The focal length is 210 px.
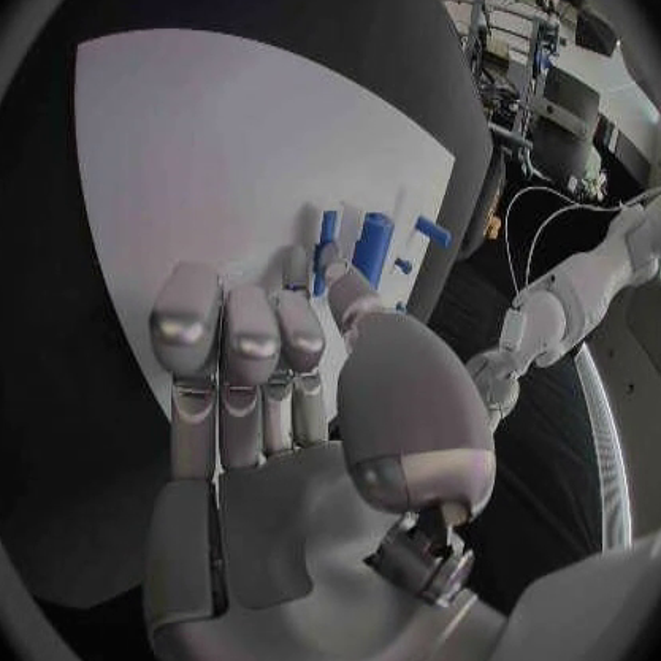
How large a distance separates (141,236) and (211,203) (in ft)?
0.109

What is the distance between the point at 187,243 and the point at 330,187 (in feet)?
0.294

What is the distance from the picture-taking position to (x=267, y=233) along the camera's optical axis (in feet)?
0.361

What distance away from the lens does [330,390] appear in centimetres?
29.4

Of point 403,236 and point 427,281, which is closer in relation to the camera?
point 403,236

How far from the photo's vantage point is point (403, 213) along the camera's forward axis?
203 millimetres

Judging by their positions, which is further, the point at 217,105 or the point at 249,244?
the point at 249,244

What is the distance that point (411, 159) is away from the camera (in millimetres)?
170

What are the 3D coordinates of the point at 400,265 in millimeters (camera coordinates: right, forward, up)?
(80, 231, 59)

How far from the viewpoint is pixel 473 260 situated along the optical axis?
7.994 feet

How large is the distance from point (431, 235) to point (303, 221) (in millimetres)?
167

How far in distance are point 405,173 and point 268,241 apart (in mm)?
145

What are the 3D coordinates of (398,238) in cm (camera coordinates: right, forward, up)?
(7.5, 21.9, 8.1)

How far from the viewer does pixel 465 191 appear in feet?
1.224

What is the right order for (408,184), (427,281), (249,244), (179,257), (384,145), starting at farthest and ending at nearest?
(427,281) > (408,184) > (384,145) > (249,244) > (179,257)

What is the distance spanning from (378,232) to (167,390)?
0.522 feet

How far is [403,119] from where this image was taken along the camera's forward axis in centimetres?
13.7

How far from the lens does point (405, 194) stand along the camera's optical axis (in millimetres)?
189

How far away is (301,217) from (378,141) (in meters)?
0.078

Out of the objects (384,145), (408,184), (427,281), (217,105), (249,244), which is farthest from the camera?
(427,281)

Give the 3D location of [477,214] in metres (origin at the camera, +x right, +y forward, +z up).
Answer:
(0.945, 1.091, 0.580)

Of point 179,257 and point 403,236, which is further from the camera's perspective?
point 403,236

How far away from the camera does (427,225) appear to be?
218mm
